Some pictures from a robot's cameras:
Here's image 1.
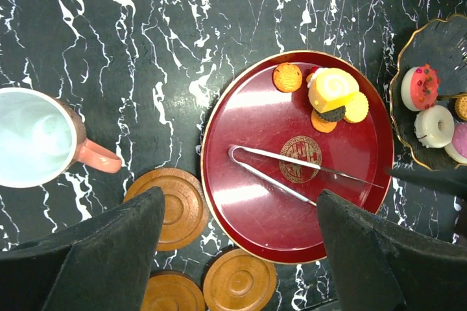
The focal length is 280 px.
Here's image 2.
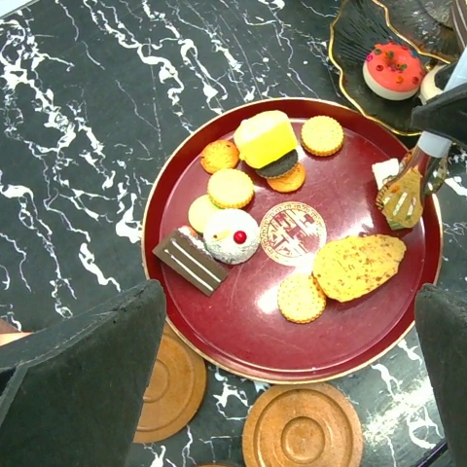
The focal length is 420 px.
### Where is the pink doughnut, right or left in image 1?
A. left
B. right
B

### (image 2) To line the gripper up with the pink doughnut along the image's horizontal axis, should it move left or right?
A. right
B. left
A

